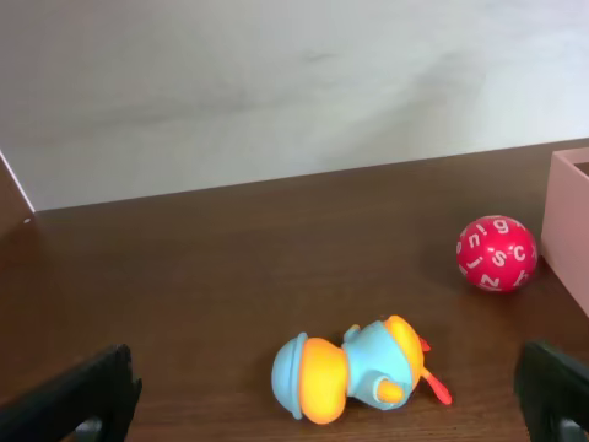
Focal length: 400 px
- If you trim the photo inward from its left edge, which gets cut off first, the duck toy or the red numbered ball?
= the duck toy
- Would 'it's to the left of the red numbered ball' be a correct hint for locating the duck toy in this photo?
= yes
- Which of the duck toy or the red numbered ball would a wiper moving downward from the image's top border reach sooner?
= the red numbered ball
